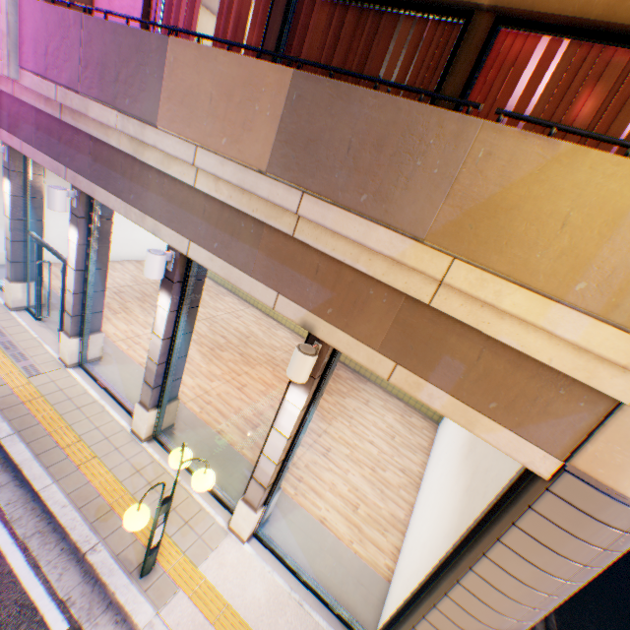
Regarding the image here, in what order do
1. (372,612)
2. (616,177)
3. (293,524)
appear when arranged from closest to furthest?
(616,177)
(372,612)
(293,524)

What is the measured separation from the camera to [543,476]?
3076 millimetres

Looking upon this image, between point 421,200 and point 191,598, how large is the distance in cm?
622

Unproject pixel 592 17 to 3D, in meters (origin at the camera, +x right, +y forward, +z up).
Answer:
(2.76, 3.14, 2.97)

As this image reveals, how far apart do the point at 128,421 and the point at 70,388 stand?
5.25 ft

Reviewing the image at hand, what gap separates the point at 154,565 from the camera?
481 cm

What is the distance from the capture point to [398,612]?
4500 mm

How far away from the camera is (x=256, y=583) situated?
16.8 ft

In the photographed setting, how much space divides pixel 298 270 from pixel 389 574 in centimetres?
608

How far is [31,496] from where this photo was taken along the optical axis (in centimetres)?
523

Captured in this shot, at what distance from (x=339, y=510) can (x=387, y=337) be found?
16.8 feet

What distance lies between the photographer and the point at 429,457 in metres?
8.95

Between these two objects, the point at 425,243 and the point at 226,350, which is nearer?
the point at 425,243

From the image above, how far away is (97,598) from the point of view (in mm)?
4465

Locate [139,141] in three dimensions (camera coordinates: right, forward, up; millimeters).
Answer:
(-2652, 4754, 2622)

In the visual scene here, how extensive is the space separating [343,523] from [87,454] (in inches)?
205

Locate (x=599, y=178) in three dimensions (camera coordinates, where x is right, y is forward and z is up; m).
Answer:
(2.12, 2.34, 1.01)

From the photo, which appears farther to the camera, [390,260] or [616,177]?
[390,260]

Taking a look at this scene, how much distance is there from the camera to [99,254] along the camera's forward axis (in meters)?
6.88

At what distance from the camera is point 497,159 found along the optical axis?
103 inches

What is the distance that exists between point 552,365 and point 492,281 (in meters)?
0.91

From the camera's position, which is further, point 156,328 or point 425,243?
point 156,328

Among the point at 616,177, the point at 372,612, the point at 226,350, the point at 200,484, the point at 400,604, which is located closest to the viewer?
the point at 616,177
